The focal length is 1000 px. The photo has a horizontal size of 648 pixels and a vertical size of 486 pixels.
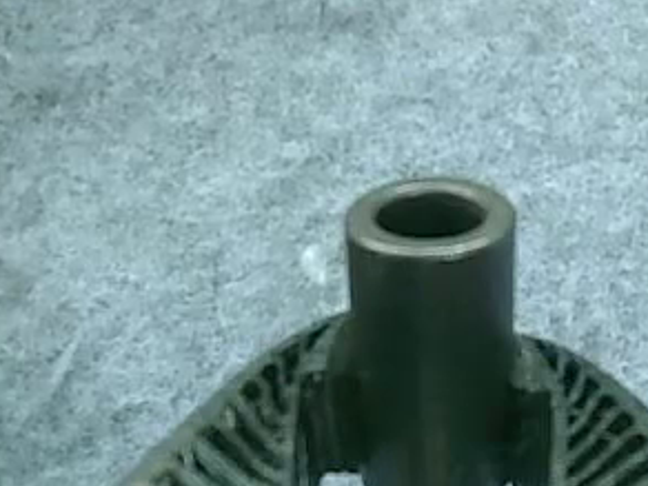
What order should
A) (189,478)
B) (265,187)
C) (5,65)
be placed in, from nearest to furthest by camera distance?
(189,478)
(265,187)
(5,65)

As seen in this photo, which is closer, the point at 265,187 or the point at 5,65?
the point at 265,187

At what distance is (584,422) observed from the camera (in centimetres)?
10.4

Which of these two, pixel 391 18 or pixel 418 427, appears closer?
pixel 418 427

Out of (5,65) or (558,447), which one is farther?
(5,65)

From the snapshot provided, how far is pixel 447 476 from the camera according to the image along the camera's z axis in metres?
0.11

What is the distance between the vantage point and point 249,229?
0.729 feet

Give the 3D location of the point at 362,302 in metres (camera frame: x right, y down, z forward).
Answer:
(0.004, 0.006, 0.108)

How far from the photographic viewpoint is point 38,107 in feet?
0.80

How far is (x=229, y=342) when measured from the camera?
214mm

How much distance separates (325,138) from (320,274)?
0.03 m

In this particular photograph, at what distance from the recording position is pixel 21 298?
0.748ft

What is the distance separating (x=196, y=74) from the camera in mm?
239

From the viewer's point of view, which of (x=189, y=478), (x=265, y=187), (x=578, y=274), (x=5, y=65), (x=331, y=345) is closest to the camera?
(x=189, y=478)

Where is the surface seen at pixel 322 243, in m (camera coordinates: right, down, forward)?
(0.000, 0.000, 0.218)

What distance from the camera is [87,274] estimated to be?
8.92 inches

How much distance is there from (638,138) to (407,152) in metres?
0.05

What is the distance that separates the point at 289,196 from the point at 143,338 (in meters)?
0.04

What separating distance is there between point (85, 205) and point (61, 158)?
0.045 ft

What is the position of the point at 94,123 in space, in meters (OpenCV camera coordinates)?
(-0.052, -0.028, 0.240)

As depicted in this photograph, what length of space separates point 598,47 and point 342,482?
0.11m

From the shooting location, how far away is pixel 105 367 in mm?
218
